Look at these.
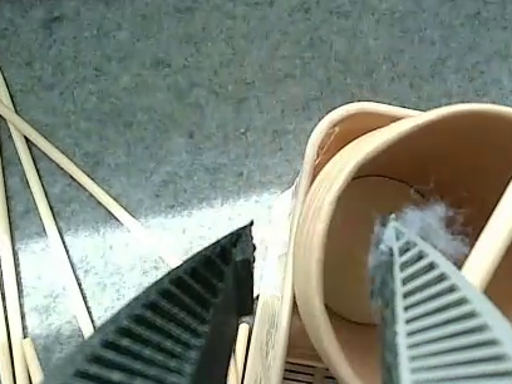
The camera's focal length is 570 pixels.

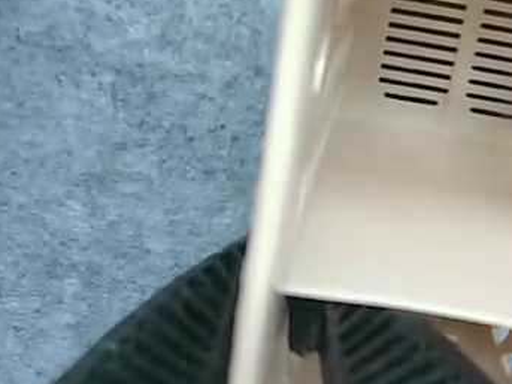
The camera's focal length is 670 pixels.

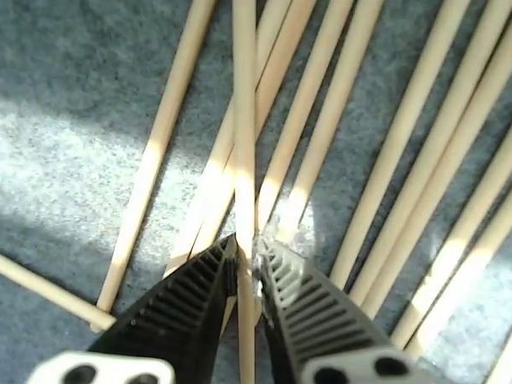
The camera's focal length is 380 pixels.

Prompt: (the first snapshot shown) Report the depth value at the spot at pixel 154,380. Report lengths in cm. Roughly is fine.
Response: It's roughly 9cm from the lens.

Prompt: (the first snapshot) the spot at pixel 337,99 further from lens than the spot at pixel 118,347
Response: Yes

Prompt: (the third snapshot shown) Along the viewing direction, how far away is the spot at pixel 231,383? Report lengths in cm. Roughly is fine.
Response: I'd say 17cm.

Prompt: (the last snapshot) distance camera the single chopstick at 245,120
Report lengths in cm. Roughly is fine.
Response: 13cm, roughly.

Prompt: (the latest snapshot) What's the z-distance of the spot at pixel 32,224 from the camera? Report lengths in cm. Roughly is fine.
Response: 16cm, roughly.

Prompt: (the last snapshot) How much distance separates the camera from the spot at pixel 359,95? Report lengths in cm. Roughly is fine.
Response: It's about 13cm away.

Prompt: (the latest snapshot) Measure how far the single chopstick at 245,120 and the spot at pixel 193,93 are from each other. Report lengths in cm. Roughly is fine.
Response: Around 2cm.

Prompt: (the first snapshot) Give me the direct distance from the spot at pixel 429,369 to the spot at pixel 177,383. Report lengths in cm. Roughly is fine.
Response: Roughly 4cm in a straight line.

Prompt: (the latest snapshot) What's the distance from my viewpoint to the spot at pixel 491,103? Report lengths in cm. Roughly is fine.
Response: About 12cm.

